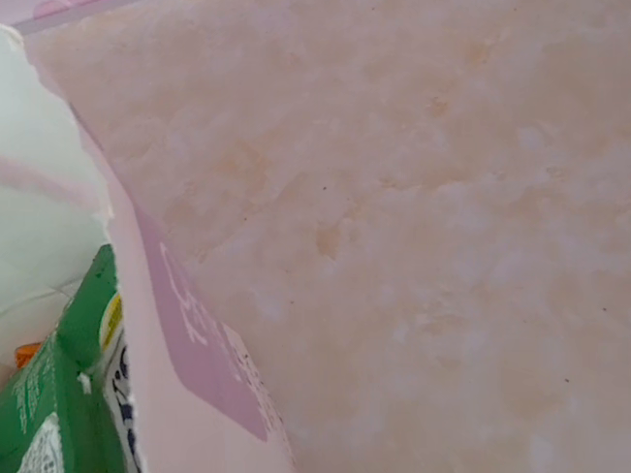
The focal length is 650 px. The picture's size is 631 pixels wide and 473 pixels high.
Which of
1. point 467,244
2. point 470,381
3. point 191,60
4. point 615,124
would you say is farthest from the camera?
point 191,60

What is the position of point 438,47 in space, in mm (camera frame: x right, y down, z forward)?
(78, -121, 472)

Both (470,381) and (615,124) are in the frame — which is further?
(615,124)

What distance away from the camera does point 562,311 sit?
0.39m

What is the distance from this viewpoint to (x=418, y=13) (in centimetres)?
48.7

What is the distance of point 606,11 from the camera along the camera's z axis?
1.561 ft

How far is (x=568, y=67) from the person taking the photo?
1.502 feet

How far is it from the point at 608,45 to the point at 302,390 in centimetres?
28.5

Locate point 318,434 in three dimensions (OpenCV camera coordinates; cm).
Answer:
(-0.2, 9.8, 36.0)

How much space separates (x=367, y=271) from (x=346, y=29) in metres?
0.18

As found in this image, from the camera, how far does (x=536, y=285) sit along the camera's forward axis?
1.291 feet

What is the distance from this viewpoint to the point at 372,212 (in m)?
0.42

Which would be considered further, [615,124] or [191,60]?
[191,60]

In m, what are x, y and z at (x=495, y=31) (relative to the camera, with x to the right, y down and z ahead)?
(0.114, -0.130, 0.475)

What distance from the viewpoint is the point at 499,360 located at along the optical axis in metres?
0.38

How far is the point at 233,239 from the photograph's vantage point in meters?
0.41

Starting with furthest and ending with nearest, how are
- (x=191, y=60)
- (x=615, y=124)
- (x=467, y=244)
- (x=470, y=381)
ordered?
1. (x=191, y=60)
2. (x=615, y=124)
3. (x=467, y=244)
4. (x=470, y=381)

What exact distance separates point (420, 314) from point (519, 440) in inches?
2.90

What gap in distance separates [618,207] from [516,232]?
2.17 inches

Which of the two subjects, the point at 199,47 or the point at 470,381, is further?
the point at 199,47

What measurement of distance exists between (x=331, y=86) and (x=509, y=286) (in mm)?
167

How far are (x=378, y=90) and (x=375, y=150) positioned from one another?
0.05 m

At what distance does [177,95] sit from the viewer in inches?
18.44
